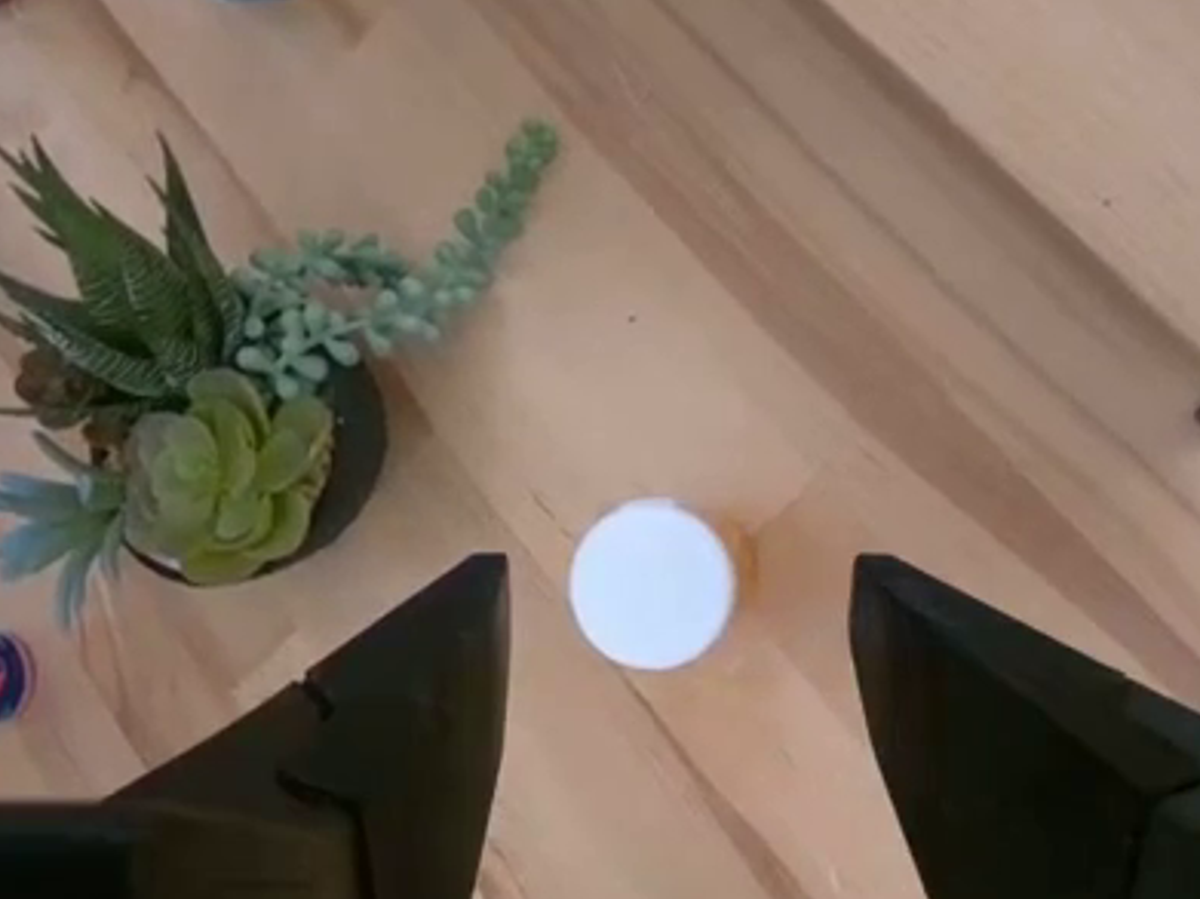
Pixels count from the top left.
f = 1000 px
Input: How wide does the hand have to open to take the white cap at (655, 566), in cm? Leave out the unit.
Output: 4
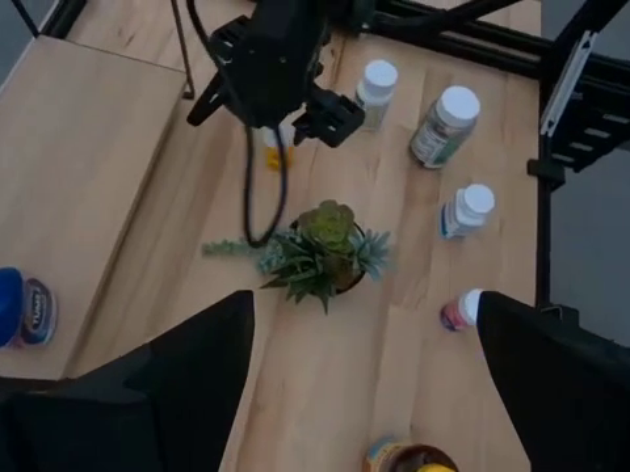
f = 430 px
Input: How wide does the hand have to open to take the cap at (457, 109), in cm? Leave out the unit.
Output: 5
